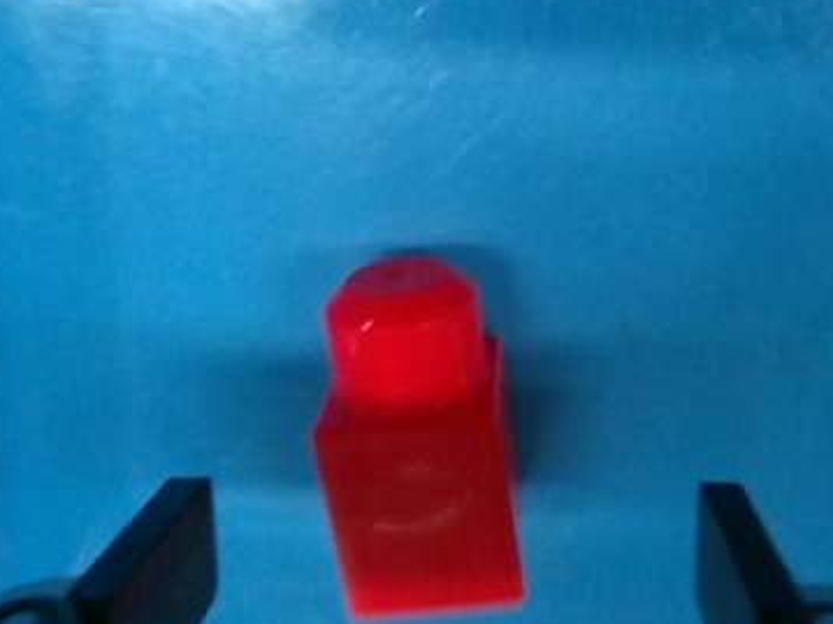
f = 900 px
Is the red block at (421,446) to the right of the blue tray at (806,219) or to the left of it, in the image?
left

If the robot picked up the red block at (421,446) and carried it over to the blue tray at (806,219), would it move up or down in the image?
up

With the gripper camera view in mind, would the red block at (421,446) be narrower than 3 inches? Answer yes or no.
Yes

